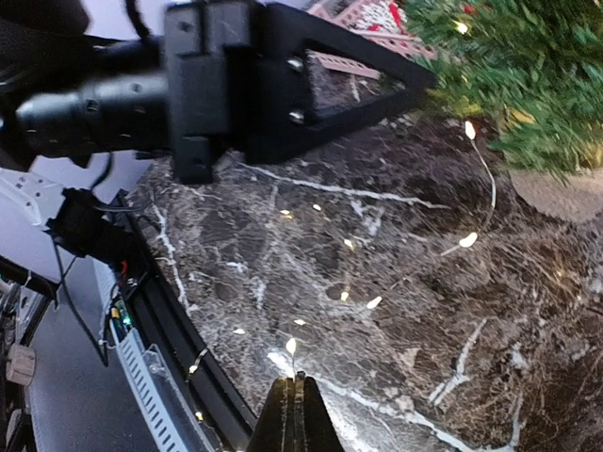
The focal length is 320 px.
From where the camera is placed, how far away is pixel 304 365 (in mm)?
248

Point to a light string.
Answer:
[291, 346]

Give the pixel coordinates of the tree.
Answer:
(528, 66)

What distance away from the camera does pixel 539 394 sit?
14.8 cm

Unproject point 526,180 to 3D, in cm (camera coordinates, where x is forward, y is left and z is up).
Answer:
(21.3, -18.9, 3.7)

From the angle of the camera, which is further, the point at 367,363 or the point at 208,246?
the point at 208,246

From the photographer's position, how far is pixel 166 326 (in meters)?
0.353

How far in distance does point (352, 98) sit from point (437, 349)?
303mm

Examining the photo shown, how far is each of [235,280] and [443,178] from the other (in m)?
0.228

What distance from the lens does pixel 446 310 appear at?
21.3cm

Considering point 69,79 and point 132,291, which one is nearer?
point 69,79

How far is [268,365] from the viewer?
265 millimetres

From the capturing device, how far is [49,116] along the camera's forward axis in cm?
11.9

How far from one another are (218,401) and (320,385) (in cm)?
10.7

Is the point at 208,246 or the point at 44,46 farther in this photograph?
the point at 208,246

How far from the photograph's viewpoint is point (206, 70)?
0.295ft

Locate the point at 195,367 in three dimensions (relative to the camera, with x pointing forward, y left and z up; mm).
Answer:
(302, 101, -146)

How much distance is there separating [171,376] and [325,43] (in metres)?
0.340

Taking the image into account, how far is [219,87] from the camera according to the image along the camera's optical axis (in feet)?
0.304
